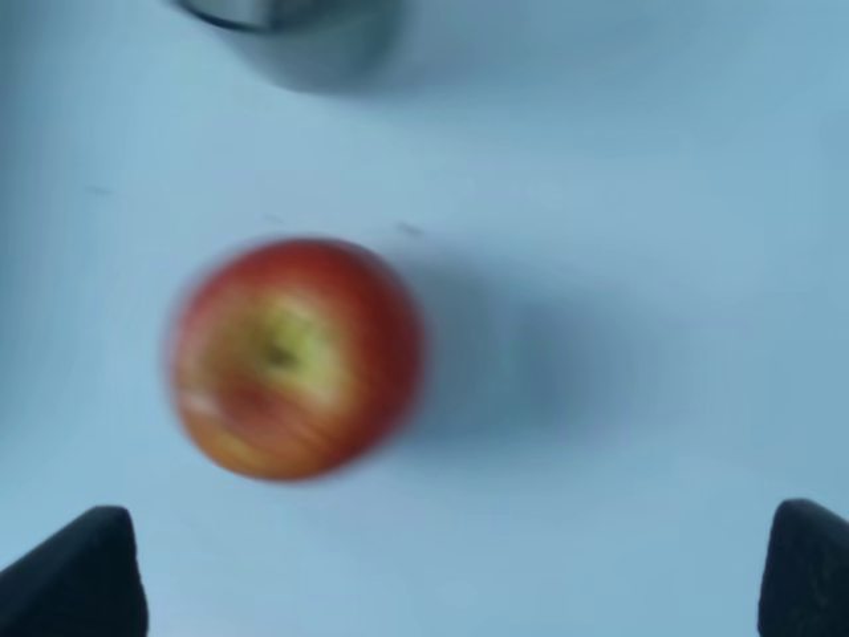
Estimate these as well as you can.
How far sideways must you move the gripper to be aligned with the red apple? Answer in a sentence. With respect to the gripper tips, the lateral displacement of the red apple is 38 mm left.
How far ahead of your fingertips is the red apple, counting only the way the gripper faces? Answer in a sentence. The approach depth from the fingertips to the red apple is about 100 mm.
